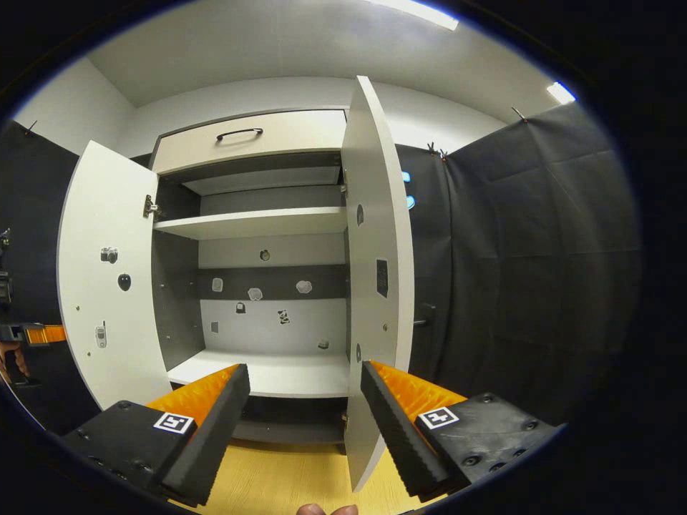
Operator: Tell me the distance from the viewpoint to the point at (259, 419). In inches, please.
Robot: About 20.5 in.
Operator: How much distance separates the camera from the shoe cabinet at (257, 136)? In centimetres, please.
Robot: It's about 45.6 cm away.
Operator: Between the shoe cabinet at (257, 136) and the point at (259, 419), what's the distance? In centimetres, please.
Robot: My estimate is 92.6 cm.
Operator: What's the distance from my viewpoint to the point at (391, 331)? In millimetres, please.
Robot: Maybe 213 mm.
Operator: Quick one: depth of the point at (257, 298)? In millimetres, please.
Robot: The point at (257, 298) sits about 747 mm away.
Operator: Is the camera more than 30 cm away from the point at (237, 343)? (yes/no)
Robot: yes
